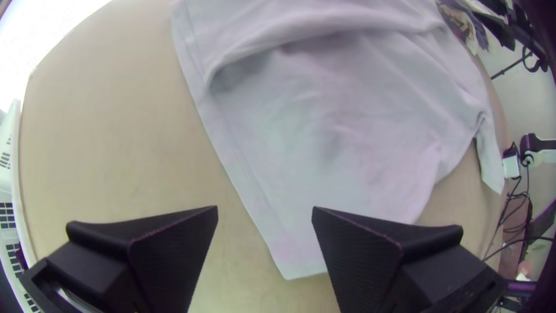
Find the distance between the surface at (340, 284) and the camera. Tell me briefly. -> Depth: 7.3 cm.
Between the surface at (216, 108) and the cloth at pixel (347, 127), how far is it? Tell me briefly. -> Best guess: 11.9 cm.
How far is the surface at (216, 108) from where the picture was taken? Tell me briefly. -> About 16.5 cm from the camera.
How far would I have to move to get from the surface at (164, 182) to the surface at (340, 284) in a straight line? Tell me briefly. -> Straight line: 14.6 cm.
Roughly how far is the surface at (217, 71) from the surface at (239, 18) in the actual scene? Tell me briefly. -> Around 8.1 cm.
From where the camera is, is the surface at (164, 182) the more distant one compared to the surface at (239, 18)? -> No.
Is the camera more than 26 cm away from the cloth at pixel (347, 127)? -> No.
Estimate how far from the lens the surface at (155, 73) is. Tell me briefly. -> Looks like 16.6 cm.
